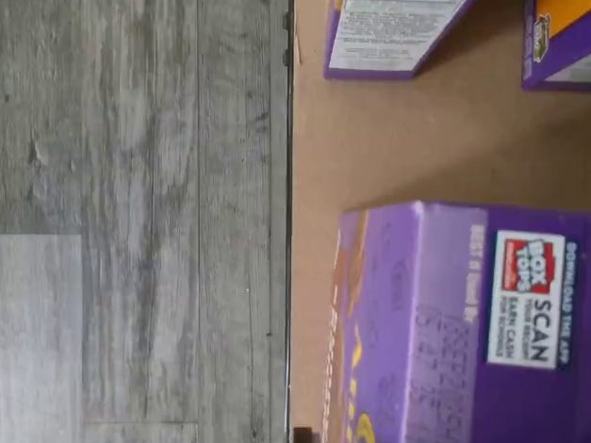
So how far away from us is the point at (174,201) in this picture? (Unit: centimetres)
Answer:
37.7 cm
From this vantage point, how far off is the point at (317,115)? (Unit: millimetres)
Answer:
308 mm
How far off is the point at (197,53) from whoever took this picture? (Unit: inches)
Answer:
14.8 in
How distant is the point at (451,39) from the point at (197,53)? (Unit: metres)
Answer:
0.164 m
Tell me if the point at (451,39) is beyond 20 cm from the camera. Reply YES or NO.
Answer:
YES
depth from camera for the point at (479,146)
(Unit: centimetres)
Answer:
30.5 cm
